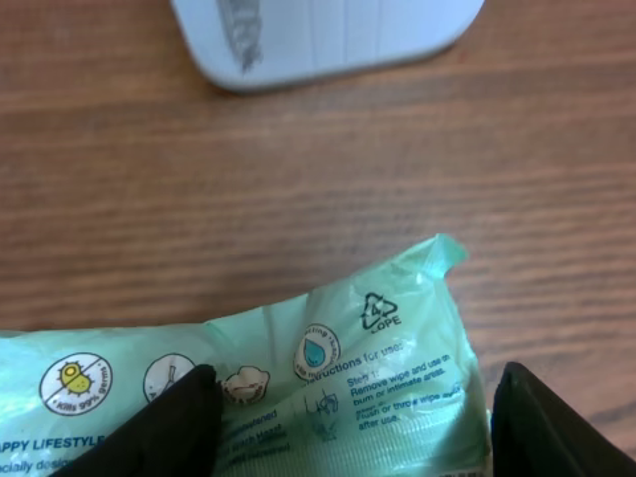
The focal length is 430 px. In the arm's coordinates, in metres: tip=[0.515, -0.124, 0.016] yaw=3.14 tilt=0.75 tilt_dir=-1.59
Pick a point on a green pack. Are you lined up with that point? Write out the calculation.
Green pack: at (346, 362)
Going straight down, the gripper lands at: (324, 391)
Gap right in the image ≈ 0.004 m
Gap up in the image ≈ 0.006 m
Image right, in the arm's axes = (cos(yaw), sin(yaw)) = (cos(3.14), sin(3.14)) = (-1.000, 0.002)
Image up, in the arm's axes = (-sin(yaw), cos(yaw)) = (-0.002, -1.000)
Move = gap right × image right + gap up × image up = 0.004 × (-1.000, 0.002) + 0.006 × (-0.002, -1.000) = (-0.004, -0.006) m
New position = tip + move = (0.515, -0.124) + (-0.004, -0.006) = (0.511, -0.130) m
Distance to move = √((-0.004)² + (-0.006)²) = 0.007 m
Lined up (within 0.02 m)? 0.007 < 0.02, so yes
